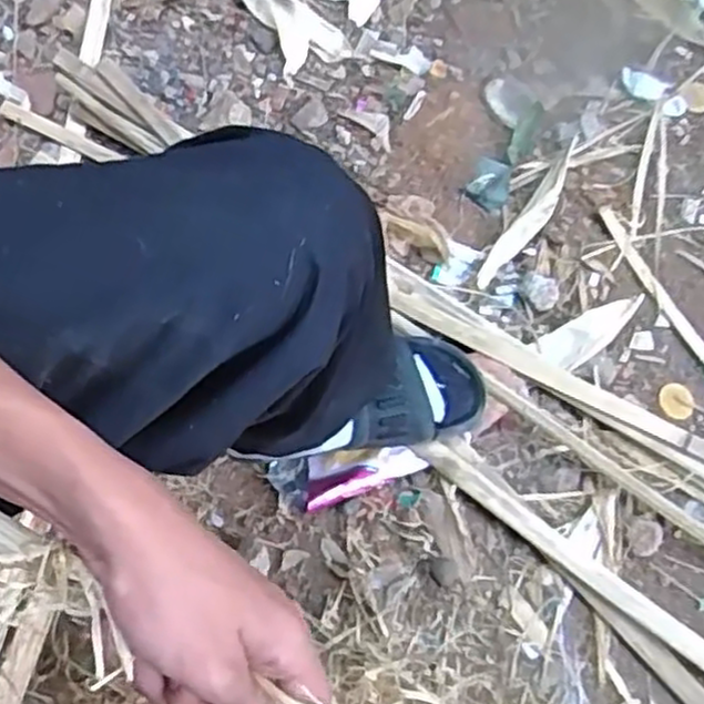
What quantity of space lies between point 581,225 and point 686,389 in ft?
0.67

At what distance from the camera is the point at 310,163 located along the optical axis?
364mm

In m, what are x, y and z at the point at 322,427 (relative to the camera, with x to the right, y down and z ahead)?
(-0.027, 0.064, 0.683)

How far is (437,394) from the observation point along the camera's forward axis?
76.2cm

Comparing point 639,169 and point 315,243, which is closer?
point 315,243

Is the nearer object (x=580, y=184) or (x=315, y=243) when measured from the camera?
(x=315, y=243)

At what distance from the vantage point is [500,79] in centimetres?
96.3

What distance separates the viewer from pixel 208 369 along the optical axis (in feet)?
1.17

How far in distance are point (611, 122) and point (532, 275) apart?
0.708 feet

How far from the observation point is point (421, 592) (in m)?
0.77

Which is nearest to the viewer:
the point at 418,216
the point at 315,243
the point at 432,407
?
the point at 315,243

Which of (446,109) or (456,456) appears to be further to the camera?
(446,109)

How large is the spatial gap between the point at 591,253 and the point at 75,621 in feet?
2.13

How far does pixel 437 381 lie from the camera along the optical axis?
2.510 ft

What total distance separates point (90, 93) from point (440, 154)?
39.4cm

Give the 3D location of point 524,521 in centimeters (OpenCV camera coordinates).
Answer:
(16.1, 16.1, 78.6)

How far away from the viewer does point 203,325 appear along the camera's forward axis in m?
0.34

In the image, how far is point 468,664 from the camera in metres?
0.76

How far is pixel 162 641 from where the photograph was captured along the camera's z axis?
299mm

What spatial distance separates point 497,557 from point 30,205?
1.938 feet

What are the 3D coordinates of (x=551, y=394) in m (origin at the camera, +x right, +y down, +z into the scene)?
(0.197, 0.043, 0.843)

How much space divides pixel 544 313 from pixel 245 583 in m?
0.62

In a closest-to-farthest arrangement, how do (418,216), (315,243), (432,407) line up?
(315,243) < (432,407) < (418,216)
